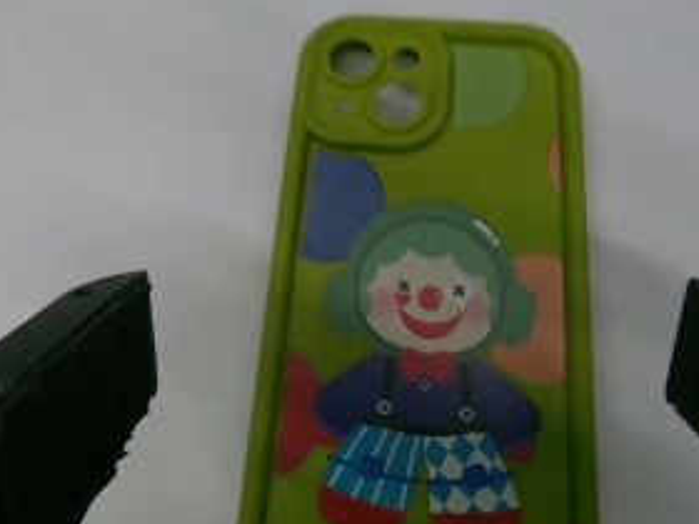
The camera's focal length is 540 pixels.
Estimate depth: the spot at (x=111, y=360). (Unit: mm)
75 millimeters
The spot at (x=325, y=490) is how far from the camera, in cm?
12.6 centimeters
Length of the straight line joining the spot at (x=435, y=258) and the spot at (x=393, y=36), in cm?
6.9 centimeters
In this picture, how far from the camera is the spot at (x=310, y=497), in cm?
12.6 centimeters
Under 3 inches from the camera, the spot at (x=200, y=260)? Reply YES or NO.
NO
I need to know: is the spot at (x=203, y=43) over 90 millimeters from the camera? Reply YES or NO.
YES
